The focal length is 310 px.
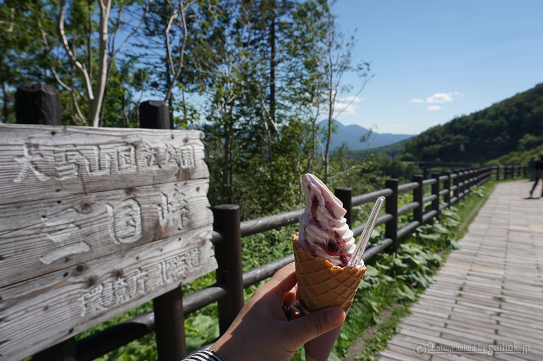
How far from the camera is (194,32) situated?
44.8ft

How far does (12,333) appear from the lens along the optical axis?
1090 millimetres

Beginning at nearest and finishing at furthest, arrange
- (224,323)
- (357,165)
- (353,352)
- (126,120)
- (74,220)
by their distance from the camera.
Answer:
(74,220) → (224,323) → (353,352) → (126,120) → (357,165)

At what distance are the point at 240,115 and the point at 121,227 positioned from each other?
1131 cm

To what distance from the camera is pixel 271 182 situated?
34.8 feet

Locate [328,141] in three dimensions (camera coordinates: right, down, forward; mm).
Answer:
(2150, -1467, 11531)

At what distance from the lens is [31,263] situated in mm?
1123

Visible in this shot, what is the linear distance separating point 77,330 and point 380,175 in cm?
1987

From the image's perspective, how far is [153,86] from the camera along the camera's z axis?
17203mm

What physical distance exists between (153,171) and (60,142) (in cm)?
45

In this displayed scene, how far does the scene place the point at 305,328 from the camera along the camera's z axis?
1.01 metres

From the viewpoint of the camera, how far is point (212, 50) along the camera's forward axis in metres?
11.5

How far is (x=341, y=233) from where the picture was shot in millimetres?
1156

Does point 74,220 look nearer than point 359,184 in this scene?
Yes

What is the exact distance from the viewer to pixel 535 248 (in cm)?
534

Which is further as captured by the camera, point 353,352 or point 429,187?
point 429,187

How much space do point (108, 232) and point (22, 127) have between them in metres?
0.53

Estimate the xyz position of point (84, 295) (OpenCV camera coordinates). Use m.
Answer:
(-0.79, 0.49, 1.30)

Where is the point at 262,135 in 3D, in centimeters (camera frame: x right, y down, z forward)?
(-40, -201, 1372)

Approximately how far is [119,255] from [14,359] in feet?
1.59

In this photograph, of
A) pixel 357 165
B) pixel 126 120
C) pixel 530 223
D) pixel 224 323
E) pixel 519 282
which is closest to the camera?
pixel 224 323

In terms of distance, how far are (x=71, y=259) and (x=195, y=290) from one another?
263 cm

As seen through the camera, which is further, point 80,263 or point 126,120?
point 126,120
